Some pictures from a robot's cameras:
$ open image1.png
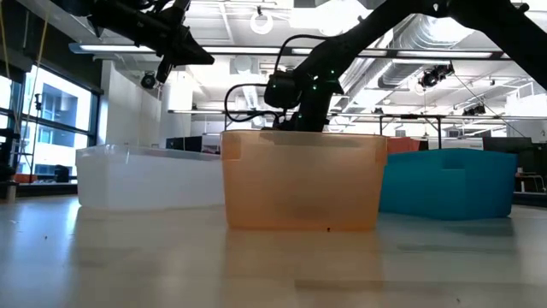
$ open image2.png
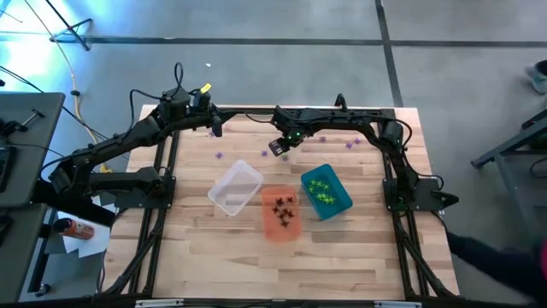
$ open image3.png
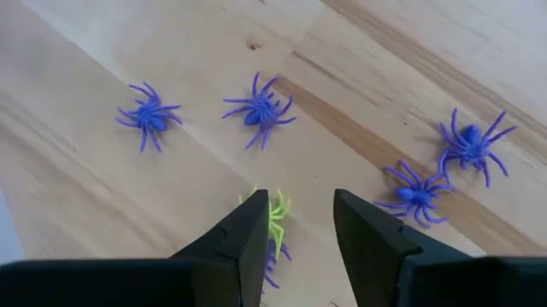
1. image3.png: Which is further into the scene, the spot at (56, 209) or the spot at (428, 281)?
the spot at (56, 209)
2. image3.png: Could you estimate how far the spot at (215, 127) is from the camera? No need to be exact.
around 14 cm
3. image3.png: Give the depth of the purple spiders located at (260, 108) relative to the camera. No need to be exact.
around 13 cm
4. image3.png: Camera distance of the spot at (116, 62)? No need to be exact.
around 14 cm
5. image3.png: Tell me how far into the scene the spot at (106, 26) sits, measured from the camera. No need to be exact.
around 14 cm
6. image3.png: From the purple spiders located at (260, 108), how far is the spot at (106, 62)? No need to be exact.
around 8 cm
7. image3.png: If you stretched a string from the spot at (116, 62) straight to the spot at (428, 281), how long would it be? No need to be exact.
around 16 cm
